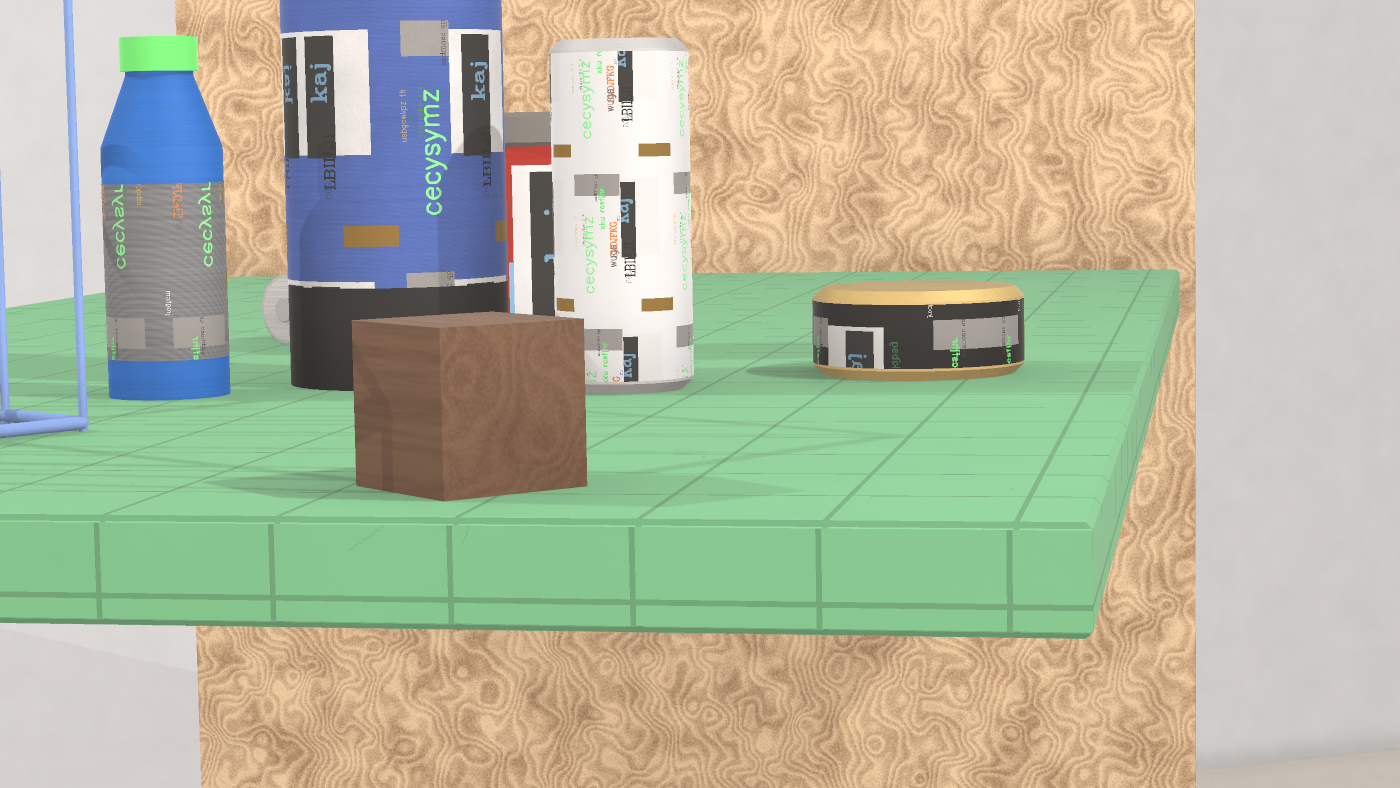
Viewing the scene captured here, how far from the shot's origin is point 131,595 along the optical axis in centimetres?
78.5

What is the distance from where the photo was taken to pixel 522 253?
1.258 m

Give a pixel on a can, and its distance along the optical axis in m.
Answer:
[918, 330], 1.137 m

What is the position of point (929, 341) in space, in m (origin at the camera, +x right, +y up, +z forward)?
(0.089, 0.020, 1.137)

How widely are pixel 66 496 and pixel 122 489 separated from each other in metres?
0.019

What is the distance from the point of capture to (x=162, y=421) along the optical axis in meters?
1.034

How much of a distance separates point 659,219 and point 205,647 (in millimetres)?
1056

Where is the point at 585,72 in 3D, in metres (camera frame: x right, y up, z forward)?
(-0.043, 0.120, 1.096)

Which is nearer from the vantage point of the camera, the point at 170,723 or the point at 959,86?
the point at 959,86

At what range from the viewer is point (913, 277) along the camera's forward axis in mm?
1885

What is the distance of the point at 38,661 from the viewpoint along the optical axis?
381.1 cm

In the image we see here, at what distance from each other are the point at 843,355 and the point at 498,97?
0.560 ft

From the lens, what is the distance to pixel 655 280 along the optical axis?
1103mm

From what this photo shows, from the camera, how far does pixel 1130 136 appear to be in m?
1.924

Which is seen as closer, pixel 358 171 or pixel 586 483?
pixel 586 483

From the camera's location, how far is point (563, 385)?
0.821 m

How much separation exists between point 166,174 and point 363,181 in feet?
0.248

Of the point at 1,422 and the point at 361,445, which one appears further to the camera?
the point at 1,422

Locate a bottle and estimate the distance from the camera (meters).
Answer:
(164, 230), 1.108 meters
